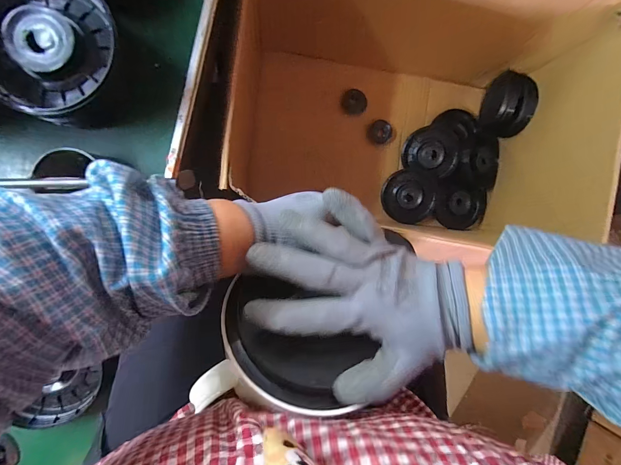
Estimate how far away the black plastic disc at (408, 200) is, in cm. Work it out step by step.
Edges: (380, 195), (436, 195)
Actual size ≈ 15.2 cm
Apparent size = 436 - 380 = 56 px
Focal length ≈ 300 px
Distance from the camera = focal length × actual size / apparent size = 300 × 15.2 / 56 = 81.4 cm
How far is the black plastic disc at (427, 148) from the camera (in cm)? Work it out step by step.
Edges: (401, 152), (460, 152)
Actual size ≈ 15.7 cm
Apparent size = 460 - 401 = 59 px
Distance from the camera = focal length × actual size / apparent size = 300 × 15.7 / 59 = 79.8 cm
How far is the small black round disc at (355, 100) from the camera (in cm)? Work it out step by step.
Edges: (339, 102), (367, 102)
Actual size ≈ 7.5 cm
Apparent size = 367 - 339 = 28 px
Distance from the camera = focal length × actual size / apparent size = 300 × 7.5 / 28 = 80.4 cm
